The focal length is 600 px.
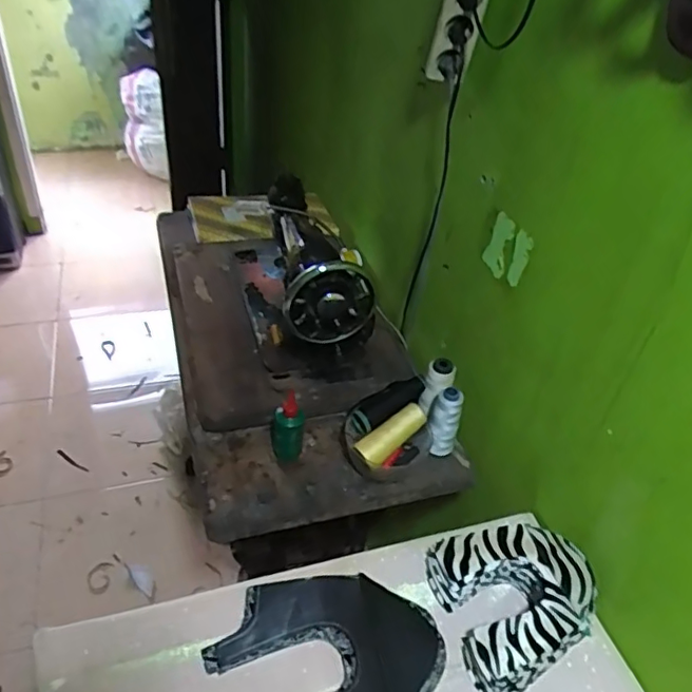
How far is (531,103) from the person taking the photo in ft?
2.345

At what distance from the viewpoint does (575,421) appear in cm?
73.0

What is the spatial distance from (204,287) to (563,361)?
65.9 centimetres

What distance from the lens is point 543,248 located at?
75.4 cm

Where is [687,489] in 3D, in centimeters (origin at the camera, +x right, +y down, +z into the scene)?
(32.4, 13.7, 57.4)

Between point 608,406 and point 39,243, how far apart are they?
8.102 feet

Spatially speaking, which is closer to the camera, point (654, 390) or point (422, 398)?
point (654, 390)

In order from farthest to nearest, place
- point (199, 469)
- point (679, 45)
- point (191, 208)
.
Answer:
point (191, 208)
point (199, 469)
point (679, 45)

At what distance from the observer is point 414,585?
72.9 cm

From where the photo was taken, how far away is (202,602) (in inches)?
26.88

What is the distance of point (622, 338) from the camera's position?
633 millimetres

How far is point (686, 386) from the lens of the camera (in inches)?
22.12

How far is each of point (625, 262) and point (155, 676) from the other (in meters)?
0.642

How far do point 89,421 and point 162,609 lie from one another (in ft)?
4.209

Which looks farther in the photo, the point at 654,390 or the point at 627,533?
the point at 627,533

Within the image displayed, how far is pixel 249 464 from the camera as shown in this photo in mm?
861

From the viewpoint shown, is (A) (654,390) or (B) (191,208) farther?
(B) (191,208)

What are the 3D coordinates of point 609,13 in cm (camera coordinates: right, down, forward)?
(24.6, -31.1, 56.5)

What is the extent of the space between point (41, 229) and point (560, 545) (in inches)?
93.31

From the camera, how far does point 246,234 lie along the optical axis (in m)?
1.260

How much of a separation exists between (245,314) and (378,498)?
43.0 centimetres

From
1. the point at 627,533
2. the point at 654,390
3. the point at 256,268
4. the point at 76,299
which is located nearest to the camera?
the point at 654,390

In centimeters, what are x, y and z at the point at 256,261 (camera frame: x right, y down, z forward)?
(-17.6, -16.8, 119.4)
